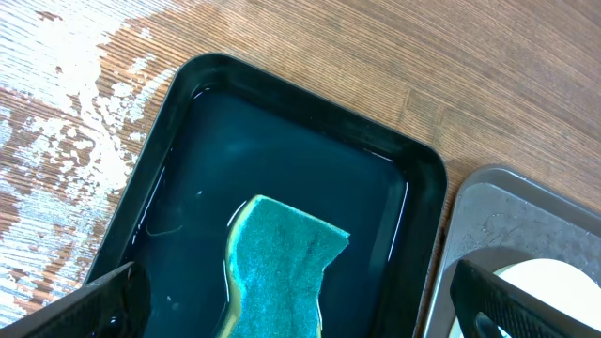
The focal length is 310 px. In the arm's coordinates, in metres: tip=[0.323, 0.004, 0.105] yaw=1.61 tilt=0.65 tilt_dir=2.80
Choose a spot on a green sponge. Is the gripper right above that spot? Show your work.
Green sponge: pixel (285, 244)
Where the gripper would land: (259, 248)
Gap right in the picture: about 0.016 m
Gap up in the picture: about 0.001 m
Picture right, in the arm's axes = (cos(yaw), sin(yaw)) = (cos(1.61), sin(1.61)) = (-0.039, 0.999)
Picture up, in the arm's axes = (-sin(yaw), cos(yaw)) = (-0.999, -0.039)
Move = gap right * picture right + gap up * picture up = 0.016 * (-0.039, 0.999) + 0.001 * (-0.999, -0.039) = (-0.002, 0.016) m
Target = tip + move = (0.323, 0.004) + (-0.002, 0.016) = (0.321, 0.020) m
Distance to move = sqrt((-0.002)^2 + 0.016^2) = 0.016 m
Lined up (within 0.02 m)? 0.016 < 0.02, so yes
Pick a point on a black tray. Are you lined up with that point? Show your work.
Black tray: pixel (249, 137)
Where the gripper would land: (259, 248)
Gap right in the picture: about -0.004 m
Gap up in the picture: about 0.071 m
Picture right, in the arm's axes = (cos(yaw), sin(yaw)) = (cos(1.61), sin(1.61)) = (-0.039, 0.999)
Picture up, in the arm's axes = (-sin(yaw), cos(yaw)) = (-0.999, -0.039)
Move = gap right * picture right + gap up * picture up = -0.004 * (-0.039, 0.999) + 0.071 * (-0.999, -0.039) = (-0.071, -0.007) m
Target = tip + move = (0.323, 0.004) + (-0.071, -0.007) = (0.252, -0.003) m
Distance to move = sqrt((-0.071)^2 + (-0.007)^2) = 0.071 m
Lined up (within 0.02 m)? 0.071 >= 0.02, so no
